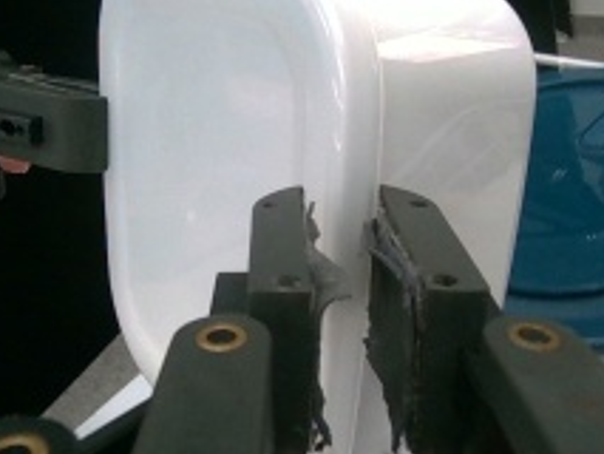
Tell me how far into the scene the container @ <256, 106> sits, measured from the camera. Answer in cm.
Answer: Approximately 13.3cm.
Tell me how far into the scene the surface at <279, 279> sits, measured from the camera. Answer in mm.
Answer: Roughly 76mm from the viewpoint.
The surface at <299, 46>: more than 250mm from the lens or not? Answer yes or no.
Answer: No.
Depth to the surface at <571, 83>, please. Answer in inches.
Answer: Roughly 10.5in from the viewpoint.
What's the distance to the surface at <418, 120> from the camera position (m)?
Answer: Its depth is about 0.123m.
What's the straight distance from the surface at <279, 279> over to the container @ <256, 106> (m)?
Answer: Approximately 0.066m.
